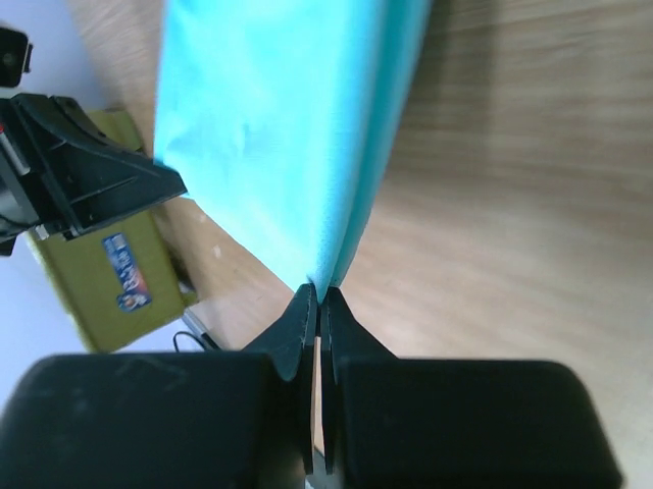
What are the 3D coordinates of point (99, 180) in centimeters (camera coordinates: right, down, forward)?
(-16.7, -4.6, 28.9)

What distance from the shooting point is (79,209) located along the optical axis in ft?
0.943

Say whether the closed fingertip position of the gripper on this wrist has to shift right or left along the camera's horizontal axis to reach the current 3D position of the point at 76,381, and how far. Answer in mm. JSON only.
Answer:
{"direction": "left", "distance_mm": 18}

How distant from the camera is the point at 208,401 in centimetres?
3.2

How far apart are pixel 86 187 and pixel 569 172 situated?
0.992 ft

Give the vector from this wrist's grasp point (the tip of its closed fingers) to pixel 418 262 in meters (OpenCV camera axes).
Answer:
(0.048, -0.009, 0.051)

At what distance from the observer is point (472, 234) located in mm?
167

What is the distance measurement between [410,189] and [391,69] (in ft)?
0.198

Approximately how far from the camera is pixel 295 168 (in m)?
0.191

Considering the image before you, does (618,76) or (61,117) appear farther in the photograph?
(61,117)

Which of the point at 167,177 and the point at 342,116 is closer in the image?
the point at 342,116

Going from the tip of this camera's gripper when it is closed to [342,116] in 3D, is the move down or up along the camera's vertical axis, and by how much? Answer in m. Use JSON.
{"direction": "up", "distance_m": 0.063}

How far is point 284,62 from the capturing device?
19.2 cm

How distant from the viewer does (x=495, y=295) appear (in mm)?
171

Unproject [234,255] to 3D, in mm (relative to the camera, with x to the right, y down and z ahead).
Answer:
(-101, 12, 429)

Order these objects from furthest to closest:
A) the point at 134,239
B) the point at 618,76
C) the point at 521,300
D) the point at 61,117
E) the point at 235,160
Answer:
1. the point at 134,239
2. the point at 61,117
3. the point at 235,160
4. the point at 521,300
5. the point at 618,76

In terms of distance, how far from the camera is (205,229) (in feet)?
1.555

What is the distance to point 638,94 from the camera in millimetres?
105

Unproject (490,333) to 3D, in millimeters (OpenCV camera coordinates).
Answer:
(74, 41, 182)

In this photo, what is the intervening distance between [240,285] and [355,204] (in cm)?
33.9

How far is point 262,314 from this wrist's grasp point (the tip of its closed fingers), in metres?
0.298

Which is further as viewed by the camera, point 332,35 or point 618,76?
point 332,35

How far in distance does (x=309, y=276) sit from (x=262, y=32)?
0.136m

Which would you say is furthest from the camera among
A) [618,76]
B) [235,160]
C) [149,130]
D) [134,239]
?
[134,239]

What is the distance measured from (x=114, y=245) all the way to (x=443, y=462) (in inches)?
23.59

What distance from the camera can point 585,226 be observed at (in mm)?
129
